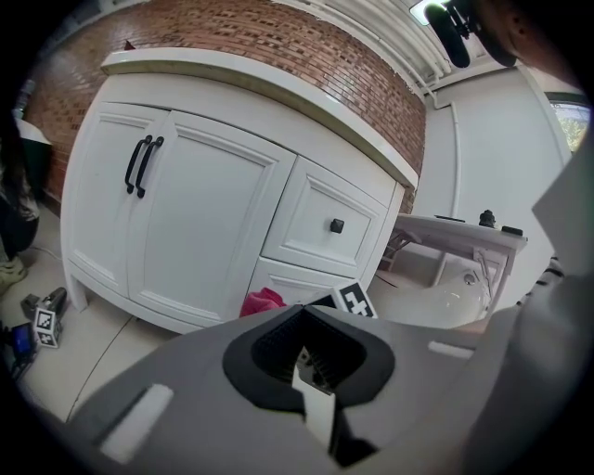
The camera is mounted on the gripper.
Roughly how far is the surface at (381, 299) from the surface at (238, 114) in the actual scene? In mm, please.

897 mm.

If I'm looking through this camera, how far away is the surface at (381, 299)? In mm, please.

635 mm.

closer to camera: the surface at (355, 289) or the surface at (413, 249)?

The surface at (355, 289).

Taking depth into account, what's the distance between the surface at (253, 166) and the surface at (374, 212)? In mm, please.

313 mm.

